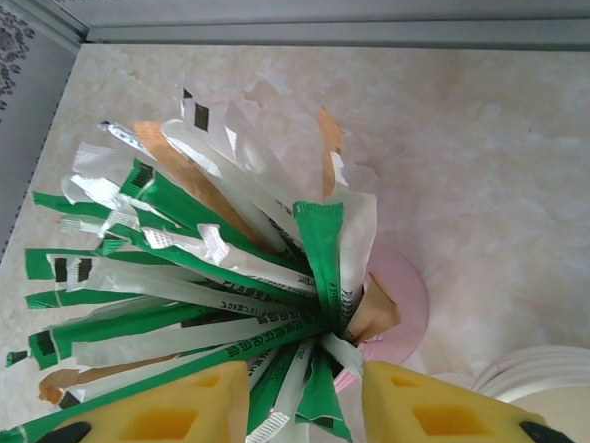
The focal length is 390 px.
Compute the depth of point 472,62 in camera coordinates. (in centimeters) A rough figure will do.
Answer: 32
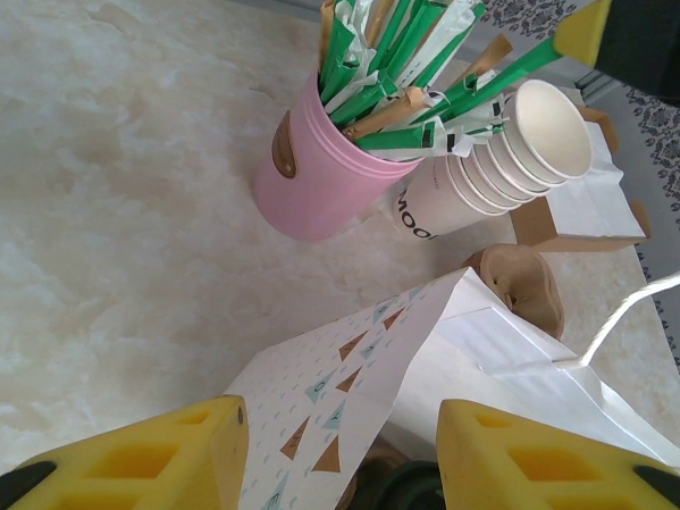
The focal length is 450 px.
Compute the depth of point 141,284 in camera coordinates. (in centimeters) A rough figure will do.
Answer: 36
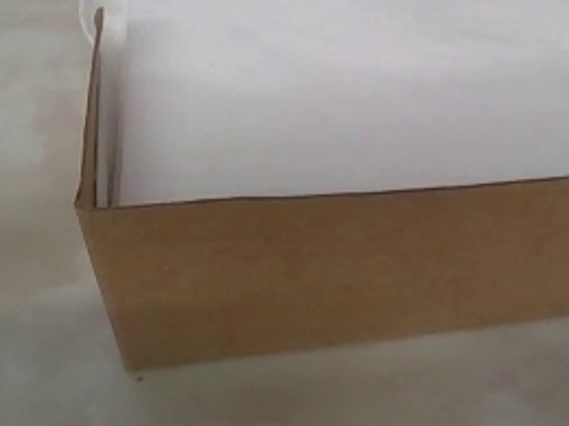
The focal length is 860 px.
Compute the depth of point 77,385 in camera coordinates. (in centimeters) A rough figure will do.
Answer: 20
